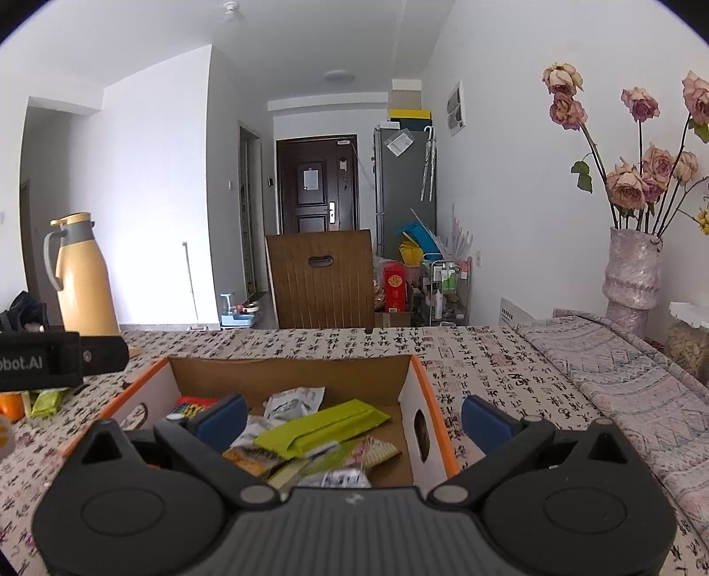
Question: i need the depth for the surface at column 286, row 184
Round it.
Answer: 4.5 metres.

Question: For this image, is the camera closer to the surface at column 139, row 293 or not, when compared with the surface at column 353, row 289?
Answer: No.

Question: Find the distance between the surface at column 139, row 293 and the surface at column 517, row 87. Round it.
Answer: 3.3 metres.

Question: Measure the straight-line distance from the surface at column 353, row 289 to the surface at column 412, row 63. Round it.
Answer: 2.9 metres.

